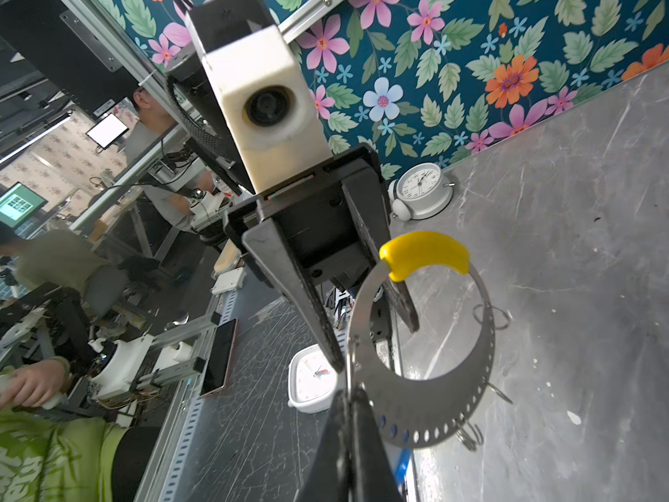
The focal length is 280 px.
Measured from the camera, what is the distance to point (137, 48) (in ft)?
1.83

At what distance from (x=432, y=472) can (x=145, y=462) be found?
0.72 m

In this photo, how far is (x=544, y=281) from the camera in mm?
388

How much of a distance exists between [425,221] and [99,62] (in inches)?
31.32

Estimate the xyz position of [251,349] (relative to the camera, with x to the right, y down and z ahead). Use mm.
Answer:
(-181, 207, 648)

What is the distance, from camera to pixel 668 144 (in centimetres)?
39.1

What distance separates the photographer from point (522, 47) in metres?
0.53

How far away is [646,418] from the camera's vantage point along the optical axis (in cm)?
26.7

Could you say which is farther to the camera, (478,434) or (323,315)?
(478,434)

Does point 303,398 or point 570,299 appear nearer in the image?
point 570,299

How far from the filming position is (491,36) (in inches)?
20.53

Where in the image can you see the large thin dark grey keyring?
(428, 413)

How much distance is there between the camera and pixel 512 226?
46.3 centimetres

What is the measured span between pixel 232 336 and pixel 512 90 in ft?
2.71

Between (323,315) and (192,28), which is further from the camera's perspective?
(323,315)

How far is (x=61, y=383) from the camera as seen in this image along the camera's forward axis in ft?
2.29

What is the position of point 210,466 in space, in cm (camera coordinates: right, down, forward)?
(-22.3, 36.4, 53.5)

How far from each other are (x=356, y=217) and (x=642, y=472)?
35.8 cm
